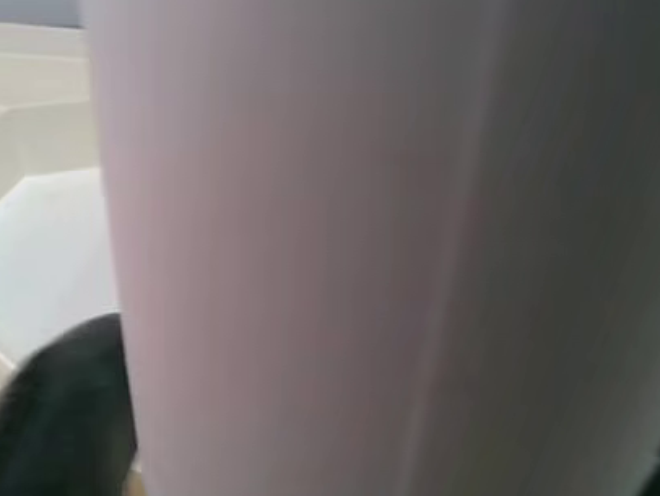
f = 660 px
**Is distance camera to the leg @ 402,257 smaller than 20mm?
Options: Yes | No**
No

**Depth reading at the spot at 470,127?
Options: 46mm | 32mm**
46mm

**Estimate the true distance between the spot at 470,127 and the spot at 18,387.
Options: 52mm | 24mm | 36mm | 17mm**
52mm

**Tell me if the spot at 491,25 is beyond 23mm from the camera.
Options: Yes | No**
Yes

